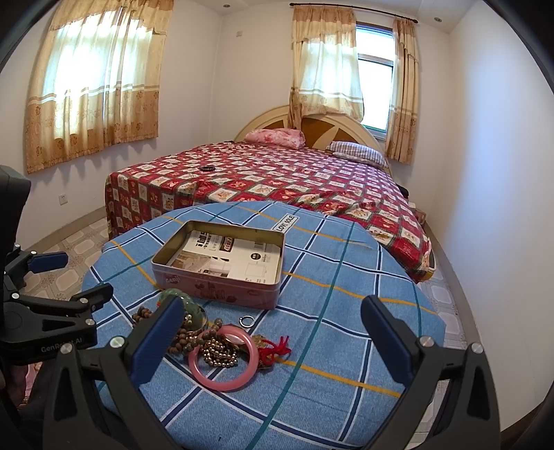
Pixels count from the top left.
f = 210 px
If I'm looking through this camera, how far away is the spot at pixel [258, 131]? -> Approx. 82.0 in.
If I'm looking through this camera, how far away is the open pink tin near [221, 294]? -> Approx. 11.4 in.
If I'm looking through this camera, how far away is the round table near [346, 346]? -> Approx. 9.2 in.
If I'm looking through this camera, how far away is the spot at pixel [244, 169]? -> Approx. 40.6 in.
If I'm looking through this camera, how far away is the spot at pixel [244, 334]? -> Approx. 8.6 in.
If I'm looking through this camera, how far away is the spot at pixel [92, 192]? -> Approx. 57.3 in.
